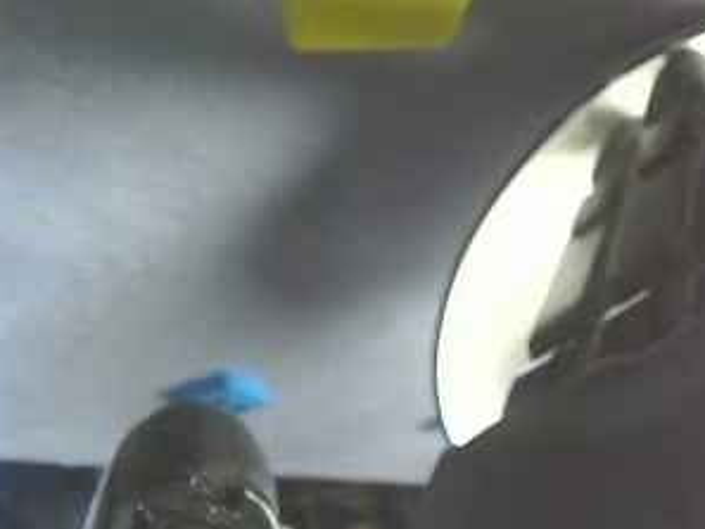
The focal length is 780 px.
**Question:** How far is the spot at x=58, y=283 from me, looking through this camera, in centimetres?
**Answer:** roughly 23.1 cm

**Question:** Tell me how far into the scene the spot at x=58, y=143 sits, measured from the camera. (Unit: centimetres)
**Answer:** roughly 18.0 cm

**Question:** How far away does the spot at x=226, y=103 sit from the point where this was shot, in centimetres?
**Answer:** roughly 17.8 cm

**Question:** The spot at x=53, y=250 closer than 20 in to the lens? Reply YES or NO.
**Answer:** YES

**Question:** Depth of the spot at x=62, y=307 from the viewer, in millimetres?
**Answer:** roughly 244 mm

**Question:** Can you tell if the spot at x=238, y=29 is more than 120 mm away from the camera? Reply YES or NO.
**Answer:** YES

